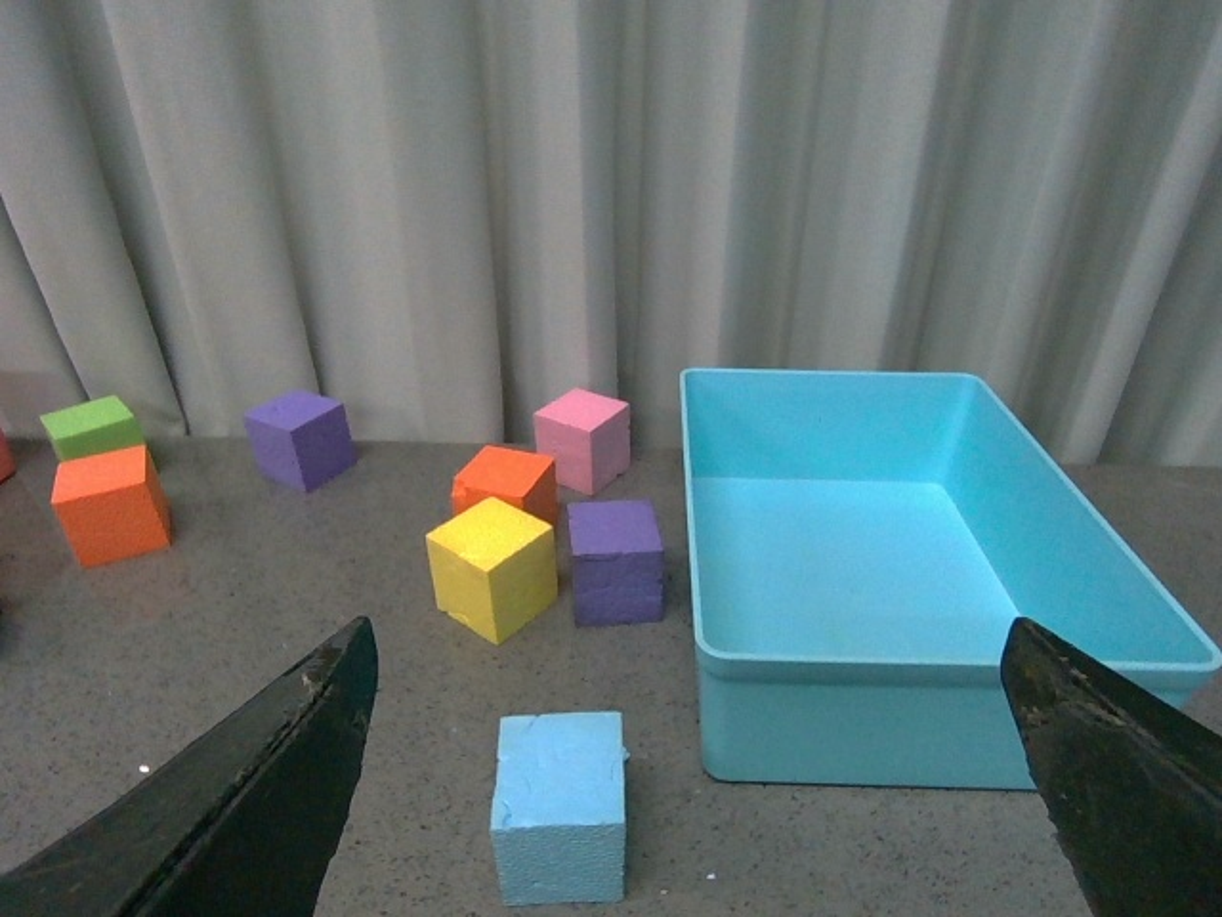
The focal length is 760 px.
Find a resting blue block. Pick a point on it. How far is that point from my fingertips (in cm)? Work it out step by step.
Where the fingertips would meet: at (671, 638), depth ≈ 10.0 cm
Resting blue block: at (558, 801), depth ≈ 32.6 cm
Ahead = object depth − fingertip depth = 32.6 − 10.0 = 22.6 cm
Right of the fingertips ≈ -3.1 cm
Down from the fingertips ≈ 12.1 cm
Total distance = √(ahead² + right² + down²) = √(22.6² + (-3.1)² + 12.1²) = 25.8 cm
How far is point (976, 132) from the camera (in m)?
0.617
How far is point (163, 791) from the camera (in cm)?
6.8
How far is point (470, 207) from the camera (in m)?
0.625
